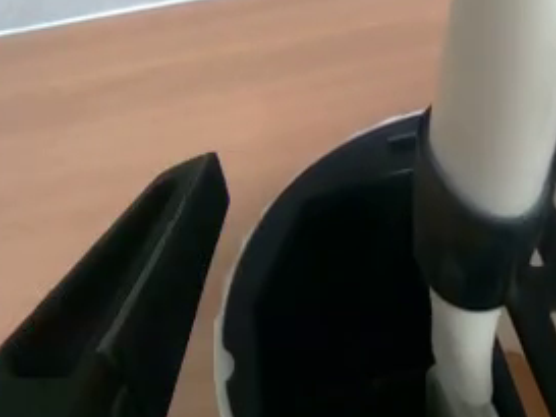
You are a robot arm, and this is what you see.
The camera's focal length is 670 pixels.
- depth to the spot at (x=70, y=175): 499 millimetres
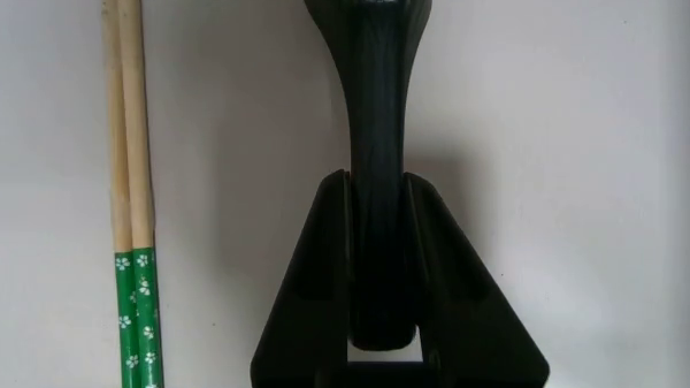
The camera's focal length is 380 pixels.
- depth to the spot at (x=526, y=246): 149 millimetres
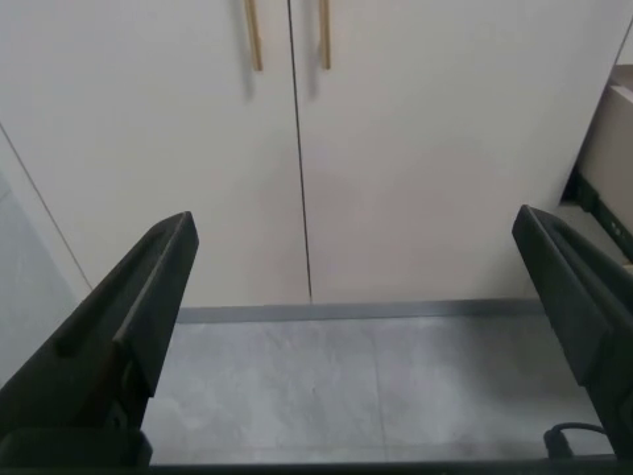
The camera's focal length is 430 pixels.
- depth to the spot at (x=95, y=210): 686 millimetres
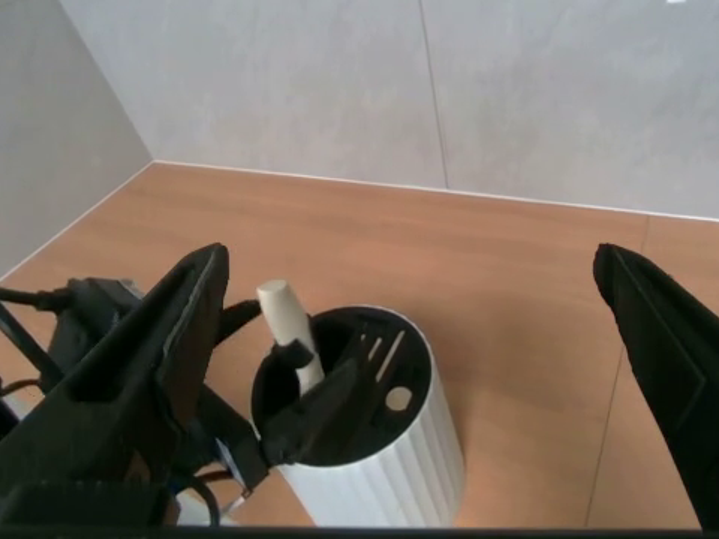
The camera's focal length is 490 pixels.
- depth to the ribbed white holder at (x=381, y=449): 325 millimetres
